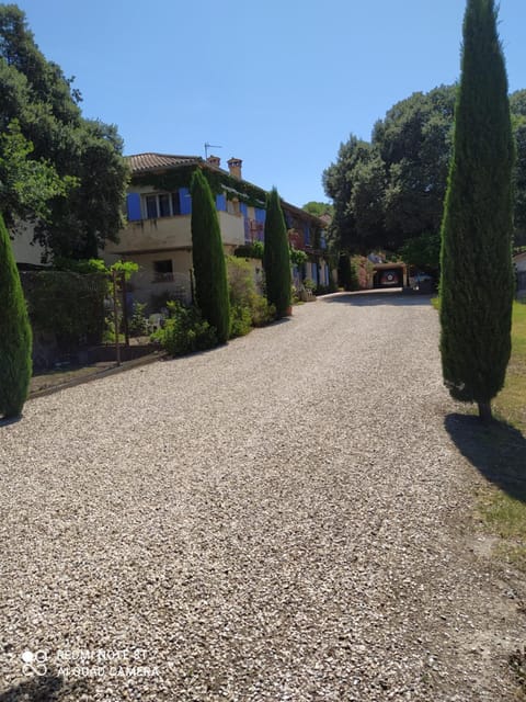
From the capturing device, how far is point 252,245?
74.0 ft

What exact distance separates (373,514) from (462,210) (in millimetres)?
3679

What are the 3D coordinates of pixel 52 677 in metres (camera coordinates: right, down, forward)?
(-0.90, 1.39, 2.02)

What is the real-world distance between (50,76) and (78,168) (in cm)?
367

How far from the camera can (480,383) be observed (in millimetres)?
5418

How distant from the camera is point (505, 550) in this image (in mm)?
2895

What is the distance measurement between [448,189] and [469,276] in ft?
3.46

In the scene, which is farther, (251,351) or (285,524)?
(251,351)

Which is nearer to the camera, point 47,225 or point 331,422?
point 331,422

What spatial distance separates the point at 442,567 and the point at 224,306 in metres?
10.7

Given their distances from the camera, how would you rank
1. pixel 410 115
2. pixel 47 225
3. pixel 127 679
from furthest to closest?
1. pixel 410 115
2. pixel 47 225
3. pixel 127 679

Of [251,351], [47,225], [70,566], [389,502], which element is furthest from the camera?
[47,225]

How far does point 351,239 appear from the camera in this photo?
30.6 m

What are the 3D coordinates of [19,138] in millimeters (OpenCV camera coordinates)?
(-5821, -5062, 11305)

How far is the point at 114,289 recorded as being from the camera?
32.4 feet

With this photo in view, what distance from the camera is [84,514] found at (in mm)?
3482

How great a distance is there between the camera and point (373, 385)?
284 inches

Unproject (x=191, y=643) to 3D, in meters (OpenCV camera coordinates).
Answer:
(-0.33, 1.34, 2.18)

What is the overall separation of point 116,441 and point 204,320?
7.53m

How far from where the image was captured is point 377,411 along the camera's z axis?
231 inches

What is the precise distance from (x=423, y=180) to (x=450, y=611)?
27891mm

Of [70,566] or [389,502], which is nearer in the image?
[70,566]

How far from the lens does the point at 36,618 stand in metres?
2.38
